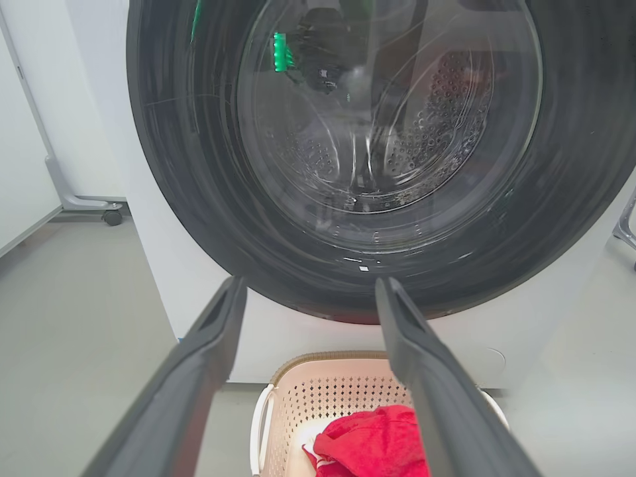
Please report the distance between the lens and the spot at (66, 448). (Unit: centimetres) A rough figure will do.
48 centimetres
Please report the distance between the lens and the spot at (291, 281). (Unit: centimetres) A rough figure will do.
38 centimetres
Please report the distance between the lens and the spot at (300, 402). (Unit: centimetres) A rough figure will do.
47 centimetres
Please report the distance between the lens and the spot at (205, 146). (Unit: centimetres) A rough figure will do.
32 centimetres
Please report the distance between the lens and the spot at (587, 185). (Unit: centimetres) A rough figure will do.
29 centimetres
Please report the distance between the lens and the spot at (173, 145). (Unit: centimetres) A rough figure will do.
30 centimetres
